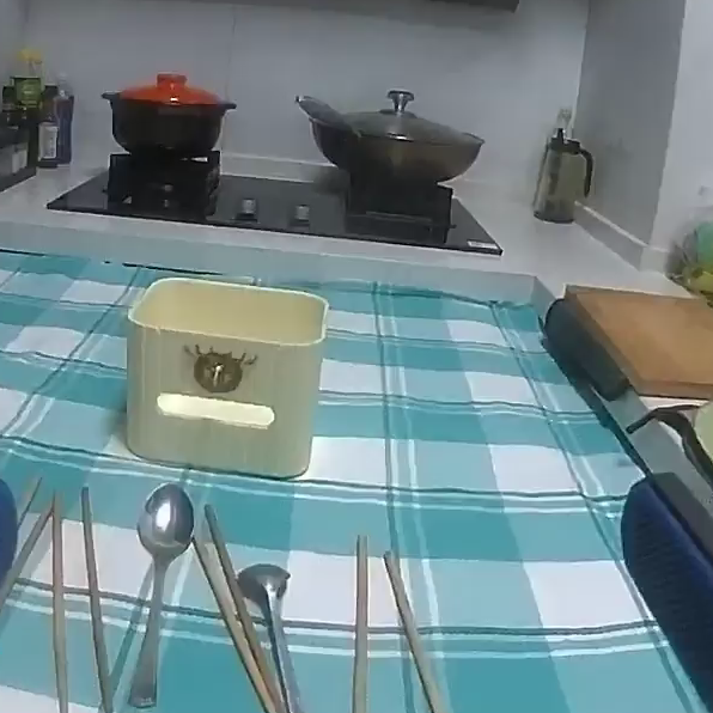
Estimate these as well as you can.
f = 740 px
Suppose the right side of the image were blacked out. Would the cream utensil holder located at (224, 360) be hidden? No.
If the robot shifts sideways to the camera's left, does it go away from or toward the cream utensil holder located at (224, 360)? Toward.
